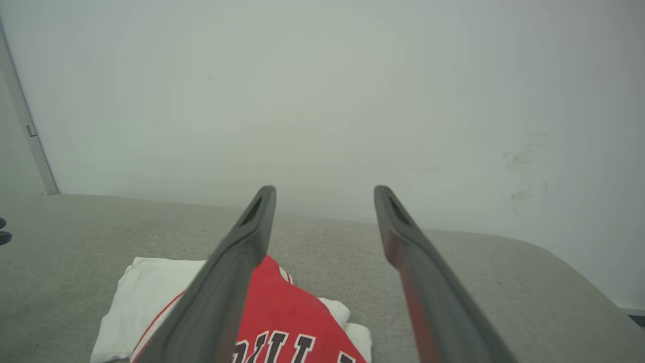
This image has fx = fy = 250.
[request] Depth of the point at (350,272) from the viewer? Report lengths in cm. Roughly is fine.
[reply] Approx. 32 centimetres
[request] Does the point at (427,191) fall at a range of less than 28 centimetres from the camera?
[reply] No
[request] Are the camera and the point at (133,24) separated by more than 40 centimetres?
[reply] Yes
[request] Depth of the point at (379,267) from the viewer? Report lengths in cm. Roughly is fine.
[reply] Approx. 33 centimetres
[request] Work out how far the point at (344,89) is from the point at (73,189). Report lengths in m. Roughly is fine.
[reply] Approx. 0.96 metres
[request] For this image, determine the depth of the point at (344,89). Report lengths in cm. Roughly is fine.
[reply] Approx. 55 centimetres
